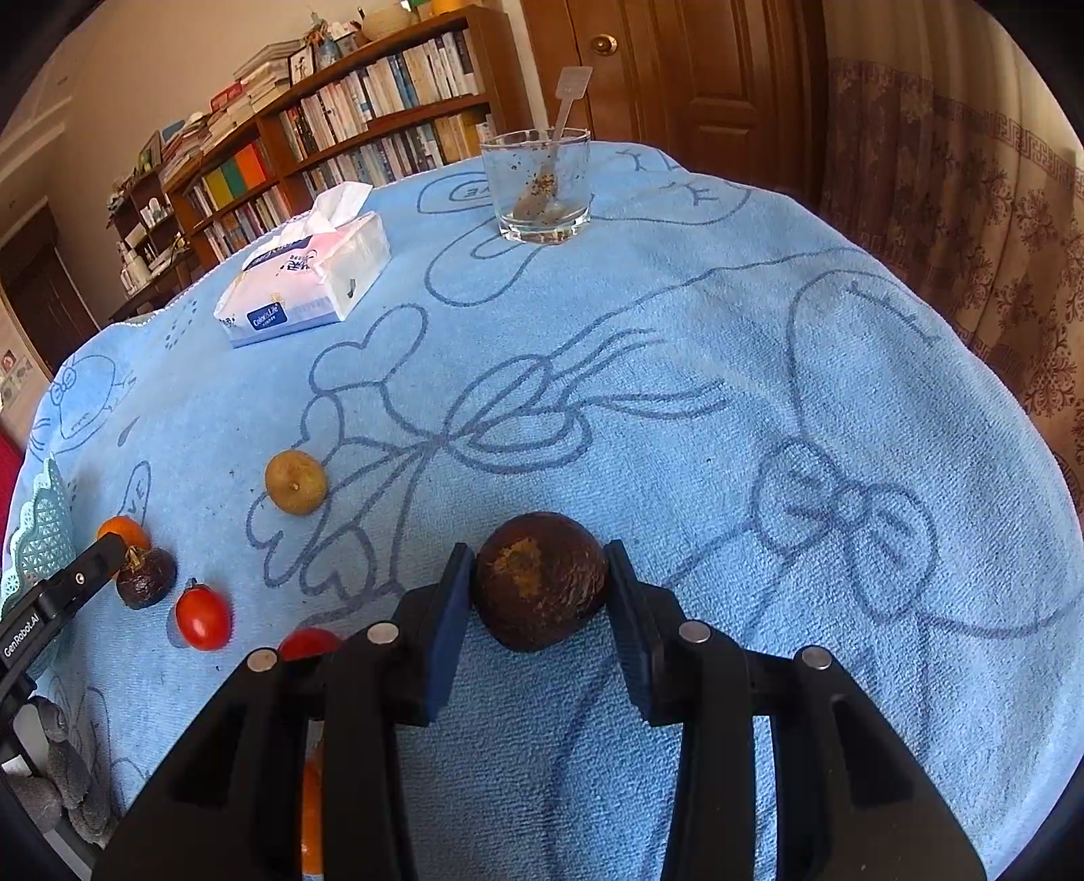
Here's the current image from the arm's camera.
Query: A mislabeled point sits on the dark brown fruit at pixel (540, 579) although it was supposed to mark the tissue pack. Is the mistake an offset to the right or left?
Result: right
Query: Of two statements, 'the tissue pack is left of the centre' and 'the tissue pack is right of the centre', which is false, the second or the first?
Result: the second
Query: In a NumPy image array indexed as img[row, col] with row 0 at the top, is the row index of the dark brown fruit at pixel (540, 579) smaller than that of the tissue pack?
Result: no
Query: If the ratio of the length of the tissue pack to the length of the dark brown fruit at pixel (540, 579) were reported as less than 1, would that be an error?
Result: yes
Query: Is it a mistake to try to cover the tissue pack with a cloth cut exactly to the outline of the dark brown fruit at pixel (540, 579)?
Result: yes
